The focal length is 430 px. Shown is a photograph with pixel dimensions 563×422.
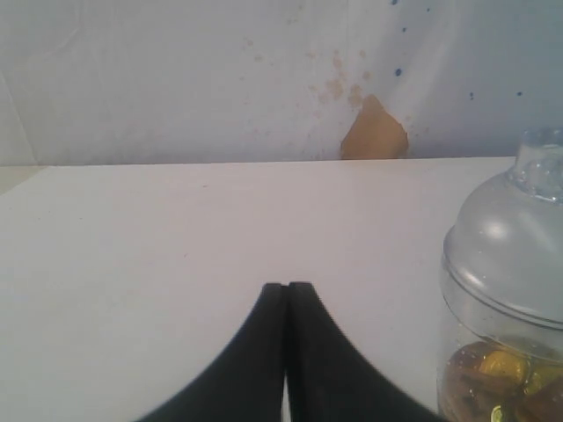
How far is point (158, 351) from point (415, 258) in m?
0.24

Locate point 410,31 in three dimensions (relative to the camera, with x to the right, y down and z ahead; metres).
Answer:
(0.167, -0.205, 0.558)

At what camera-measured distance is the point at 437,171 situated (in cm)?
57.2

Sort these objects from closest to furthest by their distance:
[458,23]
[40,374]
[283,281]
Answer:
[40,374] → [283,281] → [458,23]

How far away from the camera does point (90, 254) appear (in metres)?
0.44

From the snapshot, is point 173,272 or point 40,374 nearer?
point 40,374

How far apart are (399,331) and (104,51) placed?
0.53 m

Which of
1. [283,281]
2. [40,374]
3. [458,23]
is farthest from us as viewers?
[458,23]

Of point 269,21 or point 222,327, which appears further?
point 269,21

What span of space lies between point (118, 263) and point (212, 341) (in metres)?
0.15

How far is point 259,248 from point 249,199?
0.11m

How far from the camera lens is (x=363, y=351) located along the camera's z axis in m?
0.31

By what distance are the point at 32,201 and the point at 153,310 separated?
11.82 inches

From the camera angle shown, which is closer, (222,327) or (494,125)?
(222,327)

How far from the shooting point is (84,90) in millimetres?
637

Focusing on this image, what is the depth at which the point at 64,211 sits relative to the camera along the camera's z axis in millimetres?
528

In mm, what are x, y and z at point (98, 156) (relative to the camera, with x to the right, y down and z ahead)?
(-285, -56, 687)

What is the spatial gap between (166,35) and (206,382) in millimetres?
590

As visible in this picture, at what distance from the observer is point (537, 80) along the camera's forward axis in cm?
57.0

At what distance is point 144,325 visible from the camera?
1.126 feet

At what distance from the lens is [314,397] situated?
6.6cm

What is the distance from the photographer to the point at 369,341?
0.32 metres

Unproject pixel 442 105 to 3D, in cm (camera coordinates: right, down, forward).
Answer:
(22.3, -11.9, 59.6)
